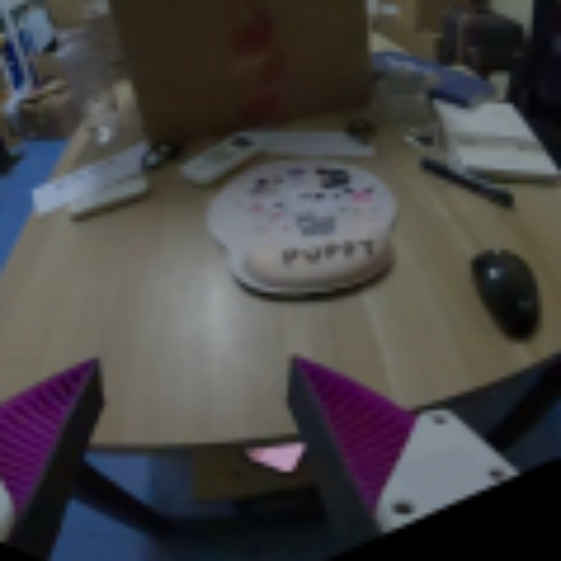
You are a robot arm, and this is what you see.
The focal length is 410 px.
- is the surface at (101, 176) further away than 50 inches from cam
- no
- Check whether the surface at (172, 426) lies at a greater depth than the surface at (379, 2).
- no
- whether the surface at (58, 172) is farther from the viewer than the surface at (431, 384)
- yes
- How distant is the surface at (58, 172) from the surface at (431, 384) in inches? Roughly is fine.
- 26 inches
